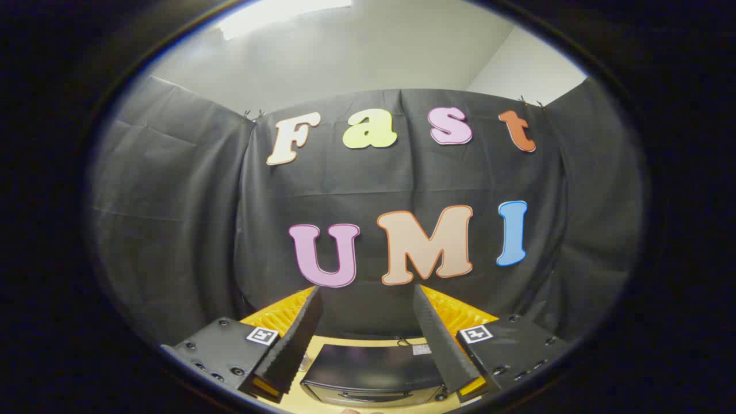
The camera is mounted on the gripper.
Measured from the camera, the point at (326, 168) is 0.734 m away.
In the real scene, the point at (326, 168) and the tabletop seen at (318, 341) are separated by 0.809 m, point to point.
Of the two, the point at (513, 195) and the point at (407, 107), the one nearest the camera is the point at (513, 195).
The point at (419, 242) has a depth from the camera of 0.640 m.
